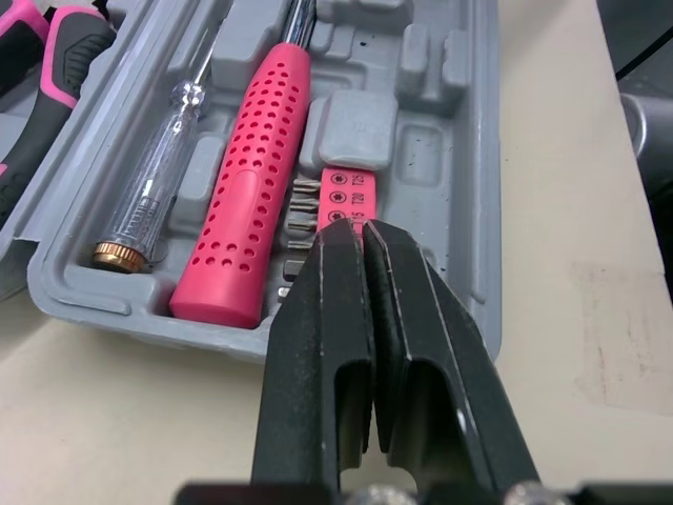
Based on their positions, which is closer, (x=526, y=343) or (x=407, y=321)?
(x=407, y=321)

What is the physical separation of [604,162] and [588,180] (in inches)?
0.45

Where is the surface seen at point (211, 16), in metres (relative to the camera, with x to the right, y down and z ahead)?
(-0.047, -0.088, 0.152)

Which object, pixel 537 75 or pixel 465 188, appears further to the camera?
pixel 537 75

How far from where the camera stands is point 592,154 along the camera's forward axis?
5.82 inches

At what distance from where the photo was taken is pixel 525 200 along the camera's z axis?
0.138 metres

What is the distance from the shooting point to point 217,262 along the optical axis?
106 millimetres

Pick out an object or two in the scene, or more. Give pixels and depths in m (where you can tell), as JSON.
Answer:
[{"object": "pink bit strip", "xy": [343, 198], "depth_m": 0.118}, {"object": "clear screwdriver", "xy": [159, 167]}]

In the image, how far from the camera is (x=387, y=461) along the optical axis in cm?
7.0

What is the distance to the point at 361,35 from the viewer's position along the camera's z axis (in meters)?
0.166

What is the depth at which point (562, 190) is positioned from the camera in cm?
14.0

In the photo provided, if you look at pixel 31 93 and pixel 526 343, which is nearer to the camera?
pixel 526 343

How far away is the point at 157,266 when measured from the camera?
0.392ft

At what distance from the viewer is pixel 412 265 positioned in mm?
75

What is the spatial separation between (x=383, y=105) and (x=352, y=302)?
0.086 metres

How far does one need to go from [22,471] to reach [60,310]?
4.1cm

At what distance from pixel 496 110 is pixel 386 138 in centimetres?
3.9

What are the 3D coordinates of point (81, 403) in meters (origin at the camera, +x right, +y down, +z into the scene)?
(-0.067, 0.040, 0.106)
